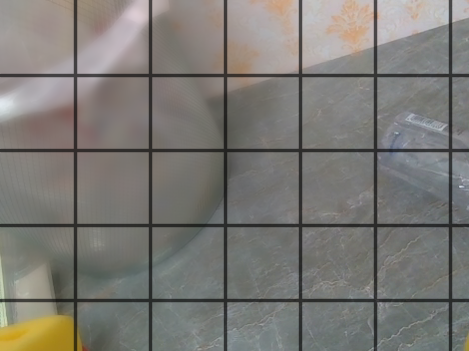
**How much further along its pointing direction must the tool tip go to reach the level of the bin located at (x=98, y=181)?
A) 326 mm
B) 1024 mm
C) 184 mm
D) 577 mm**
C)

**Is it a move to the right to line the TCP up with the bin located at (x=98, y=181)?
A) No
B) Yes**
A)

